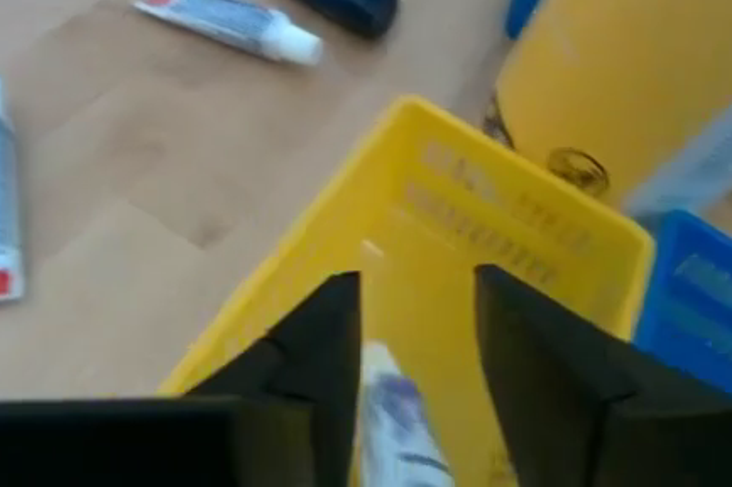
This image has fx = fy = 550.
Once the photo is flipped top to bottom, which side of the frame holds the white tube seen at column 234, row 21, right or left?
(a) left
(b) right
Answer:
a
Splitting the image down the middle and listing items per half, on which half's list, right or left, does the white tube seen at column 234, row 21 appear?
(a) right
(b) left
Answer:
b
